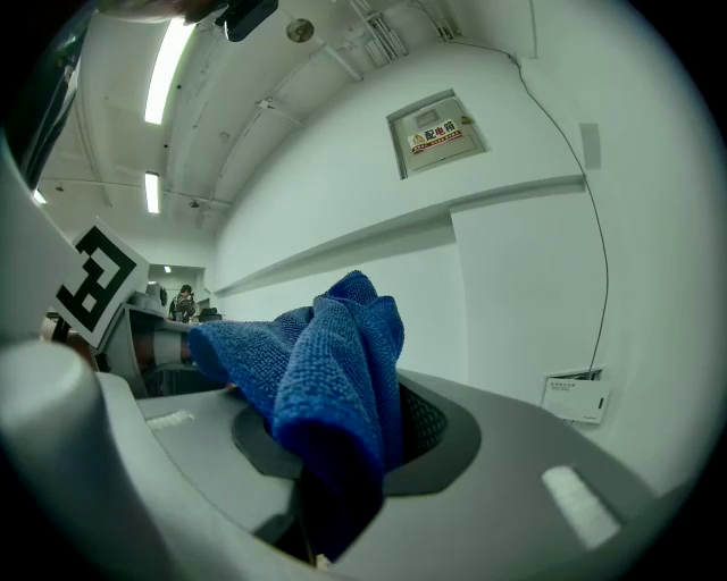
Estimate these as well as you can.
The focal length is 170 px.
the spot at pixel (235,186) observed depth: 2.275m
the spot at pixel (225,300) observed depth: 3.012m
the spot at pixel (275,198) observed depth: 1.582m
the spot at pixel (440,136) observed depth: 0.725m
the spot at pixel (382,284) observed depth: 1.041m
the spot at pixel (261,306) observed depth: 1.959m
